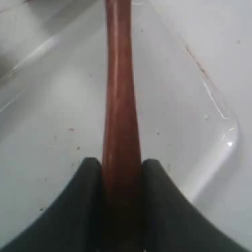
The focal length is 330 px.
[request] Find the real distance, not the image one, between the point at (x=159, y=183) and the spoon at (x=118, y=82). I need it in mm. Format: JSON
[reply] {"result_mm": 35}
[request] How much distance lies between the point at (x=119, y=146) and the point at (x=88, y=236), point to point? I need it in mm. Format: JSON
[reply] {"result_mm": 28}
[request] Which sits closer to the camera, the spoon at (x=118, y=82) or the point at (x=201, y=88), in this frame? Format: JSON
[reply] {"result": "spoon at (x=118, y=82)"}
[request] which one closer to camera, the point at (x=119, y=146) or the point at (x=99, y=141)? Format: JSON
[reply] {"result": "point at (x=119, y=146)"}
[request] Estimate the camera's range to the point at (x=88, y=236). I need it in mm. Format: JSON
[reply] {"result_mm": 95}
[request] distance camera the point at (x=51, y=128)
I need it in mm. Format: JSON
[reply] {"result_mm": 260}
